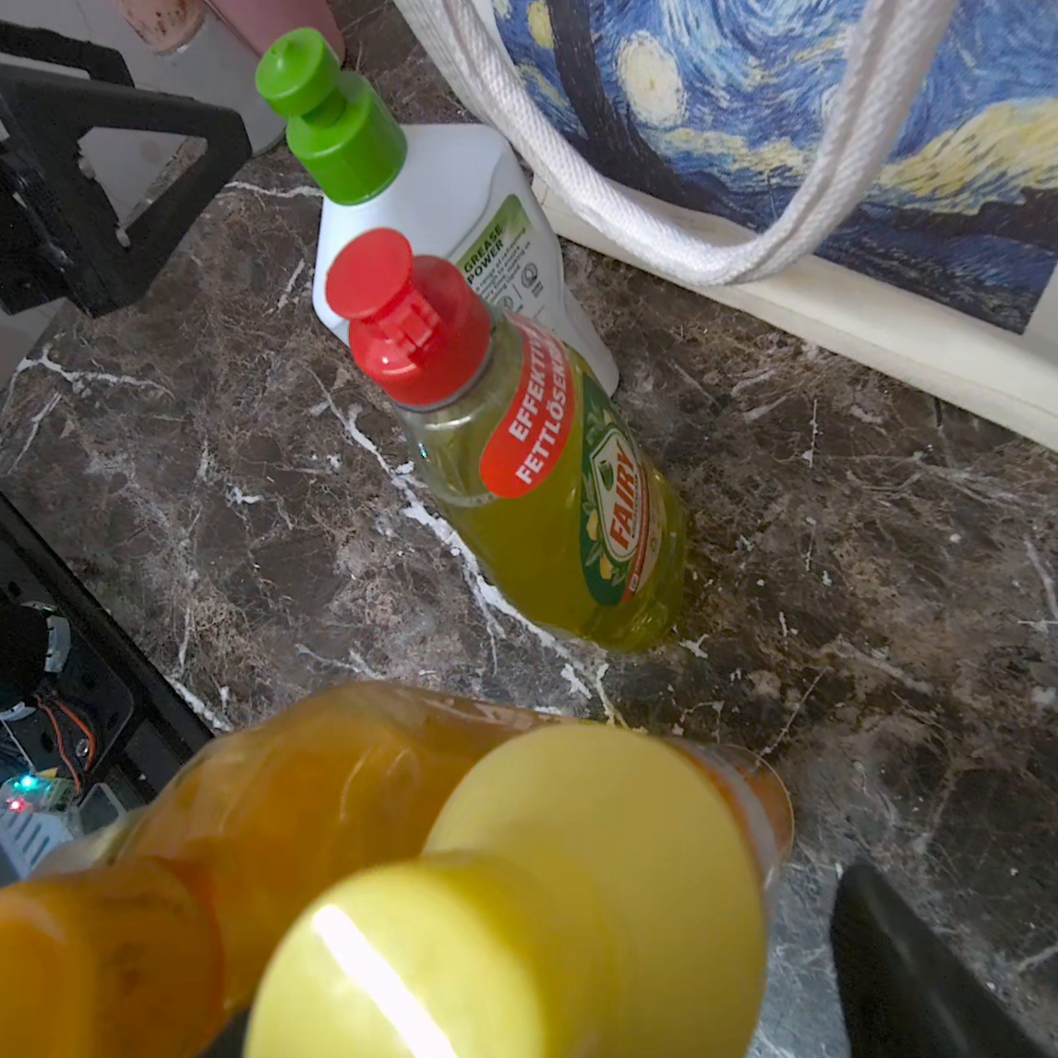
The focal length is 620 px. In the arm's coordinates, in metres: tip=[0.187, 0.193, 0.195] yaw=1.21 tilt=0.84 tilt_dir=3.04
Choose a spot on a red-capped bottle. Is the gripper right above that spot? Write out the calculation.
Red-capped bottle: pixel (557, 498)
Spot straight below the gripper: (622, 903)
Gap right in the picture: about -0.032 m
Gap up in the picture: about 0.086 m
Picture right, in the arm's axes = (cos(yaw), sin(yaw)) = (cos(1.21), sin(1.21)) = (0.353, 0.936)
Picture up, in the arm's axes = (-sin(yaw), cos(yaw)) = (-0.936, 0.353)
Move = gap right * picture right + gap up * picture up = -0.032 * (0.353, 0.936) + 0.086 * (-0.936, 0.353) = (-0.092, 0.000) m
New position = tip + move = (0.187, 0.193) + (-0.092, 0.000) = (0.095, 0.193) m
Distance to move = sqrt((-0.092)^2 + 0.000^2) = 0.092 m
Lined up (within 0.02 m)? 0.092 >= 0.02, so no
